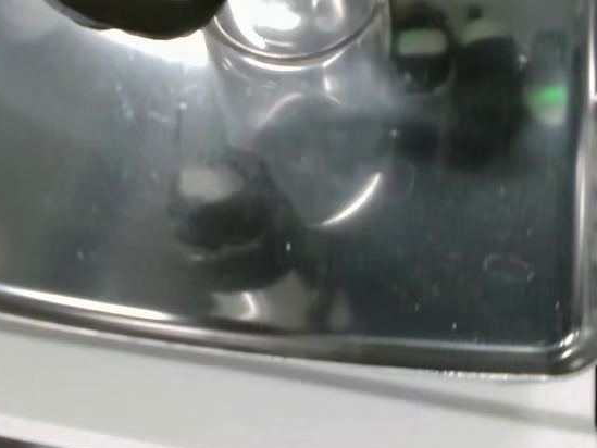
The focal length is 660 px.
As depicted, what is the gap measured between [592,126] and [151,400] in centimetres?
11.0

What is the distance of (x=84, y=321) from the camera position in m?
0.135

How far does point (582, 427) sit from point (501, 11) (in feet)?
0.312

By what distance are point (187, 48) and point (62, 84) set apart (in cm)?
3.1

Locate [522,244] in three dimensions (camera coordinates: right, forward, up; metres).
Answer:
(0.045, 0.134, -0.004)

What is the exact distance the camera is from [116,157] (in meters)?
0.151

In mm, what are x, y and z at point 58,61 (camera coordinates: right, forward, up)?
(-58, 163, 40)

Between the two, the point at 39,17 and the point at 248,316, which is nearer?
the point at 248,316

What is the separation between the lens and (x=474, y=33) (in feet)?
0.514

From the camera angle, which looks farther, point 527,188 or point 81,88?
point 81,88

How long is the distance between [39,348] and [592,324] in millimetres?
113

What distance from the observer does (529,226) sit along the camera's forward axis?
0.443 feet

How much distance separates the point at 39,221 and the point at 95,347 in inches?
1.18

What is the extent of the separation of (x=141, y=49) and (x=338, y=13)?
49mm

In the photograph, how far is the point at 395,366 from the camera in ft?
0.394

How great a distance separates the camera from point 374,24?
16.1 centimetres

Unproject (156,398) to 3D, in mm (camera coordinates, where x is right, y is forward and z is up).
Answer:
(-30, 142, -37)

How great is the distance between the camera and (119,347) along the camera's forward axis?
147 millimetres

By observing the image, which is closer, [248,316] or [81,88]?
[248,316]

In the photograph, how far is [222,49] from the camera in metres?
0.161

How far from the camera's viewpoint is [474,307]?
12.9cm
